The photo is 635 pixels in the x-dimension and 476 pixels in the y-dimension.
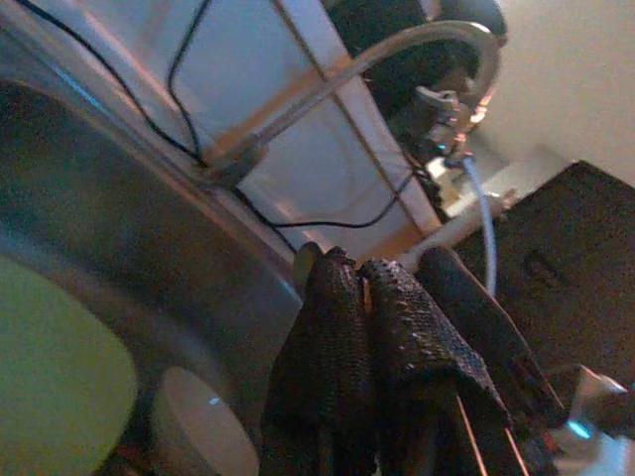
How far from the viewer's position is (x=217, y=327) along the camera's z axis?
530mm

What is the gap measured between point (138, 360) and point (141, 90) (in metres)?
0.297

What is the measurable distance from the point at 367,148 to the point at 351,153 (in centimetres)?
2.6

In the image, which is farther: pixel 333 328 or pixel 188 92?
pixel 188 92

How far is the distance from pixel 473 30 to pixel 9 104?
0.388m

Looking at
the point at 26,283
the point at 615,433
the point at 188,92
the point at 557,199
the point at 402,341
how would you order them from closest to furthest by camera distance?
the point at 402,341 < the point at 615,433 < the point at 26,283 < the point at 188,92 < the point at 557,199

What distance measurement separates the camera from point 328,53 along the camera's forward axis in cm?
45.7

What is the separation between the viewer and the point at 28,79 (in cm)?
29.9

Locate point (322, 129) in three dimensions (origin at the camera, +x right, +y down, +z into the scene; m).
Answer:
(0.006, -0.148, 0.538)

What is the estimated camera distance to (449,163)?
1.098ft

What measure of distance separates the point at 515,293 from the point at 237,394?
392 millimetres

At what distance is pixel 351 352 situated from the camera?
0.062 meters

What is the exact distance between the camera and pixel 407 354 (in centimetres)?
6.1

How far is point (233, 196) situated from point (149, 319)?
0.621ft

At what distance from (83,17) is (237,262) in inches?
11.71

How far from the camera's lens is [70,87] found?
0.341 meters

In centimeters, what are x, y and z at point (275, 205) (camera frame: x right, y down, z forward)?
(-6.5, -4.9, 59.5)

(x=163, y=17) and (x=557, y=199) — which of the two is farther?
(x=557, y=199)

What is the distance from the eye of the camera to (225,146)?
49.8cm

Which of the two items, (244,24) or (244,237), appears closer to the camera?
(244,24)

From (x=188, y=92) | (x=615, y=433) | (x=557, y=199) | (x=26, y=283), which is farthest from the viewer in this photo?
(x=557, y=199)

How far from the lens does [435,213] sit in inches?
26.74

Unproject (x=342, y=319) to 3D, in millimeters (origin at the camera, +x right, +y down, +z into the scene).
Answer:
(4, 14, 67)
